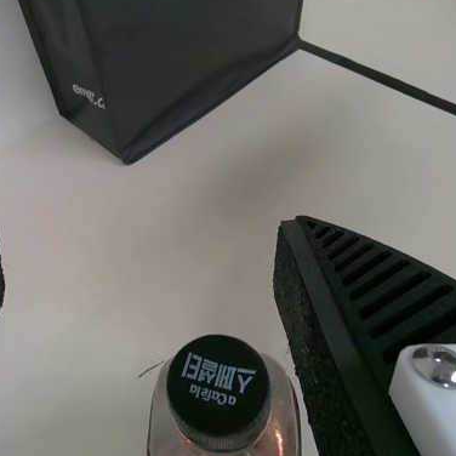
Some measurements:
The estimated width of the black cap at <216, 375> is 36 millimetres.
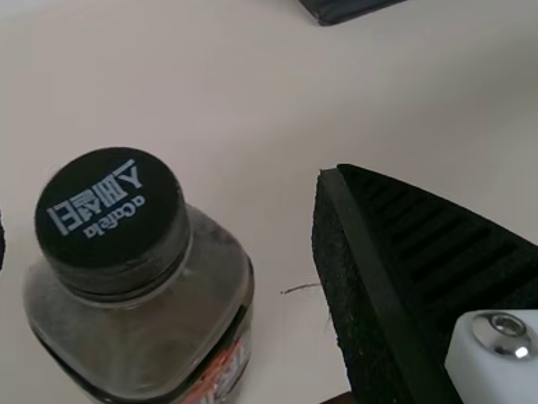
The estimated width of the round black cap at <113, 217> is 37 millimetres.
